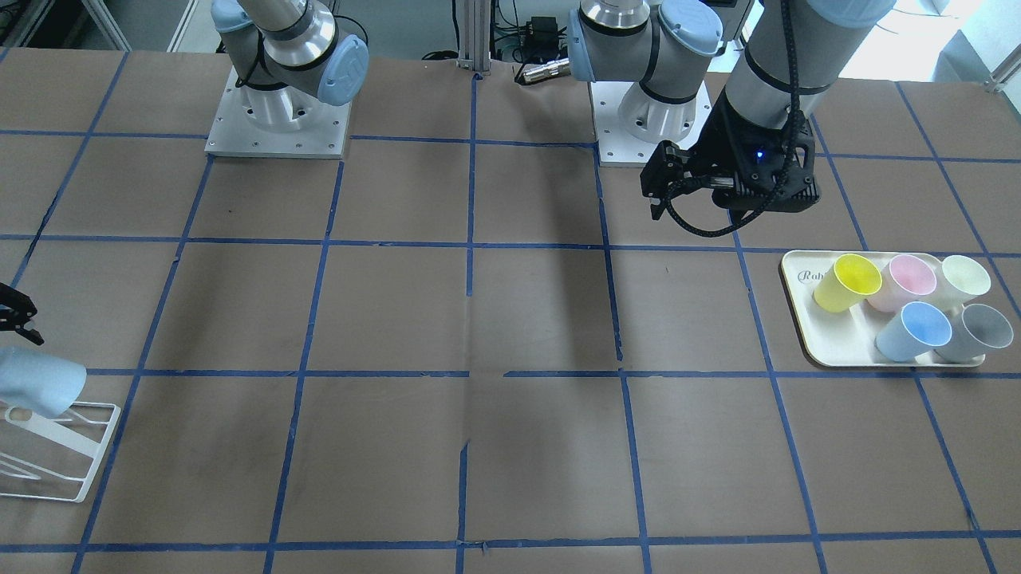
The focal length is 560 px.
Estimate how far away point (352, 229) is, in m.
0.980
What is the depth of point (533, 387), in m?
0.848
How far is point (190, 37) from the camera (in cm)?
224.0
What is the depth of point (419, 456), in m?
0.788
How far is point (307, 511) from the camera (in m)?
0.745
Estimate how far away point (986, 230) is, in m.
1.038
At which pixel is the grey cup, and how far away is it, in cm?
(975, 328), 87.6 cm
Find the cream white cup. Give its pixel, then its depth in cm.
(959, 279), 92.2 cm
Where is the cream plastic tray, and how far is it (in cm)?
(844, 338), 91.0 cm
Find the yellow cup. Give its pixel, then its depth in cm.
(853, 277), 92.2 cm
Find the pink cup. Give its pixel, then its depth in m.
(906, 277), 0.922 m
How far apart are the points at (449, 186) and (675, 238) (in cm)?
42.2
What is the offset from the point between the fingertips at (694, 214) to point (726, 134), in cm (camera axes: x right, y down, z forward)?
-1.7, -5.1, -13.9
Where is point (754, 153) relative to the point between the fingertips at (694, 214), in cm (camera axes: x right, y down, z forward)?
0.3, -3.2, -15.0
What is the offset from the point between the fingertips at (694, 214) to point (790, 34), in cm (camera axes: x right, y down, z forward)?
-0.8, -9.6, -23.4
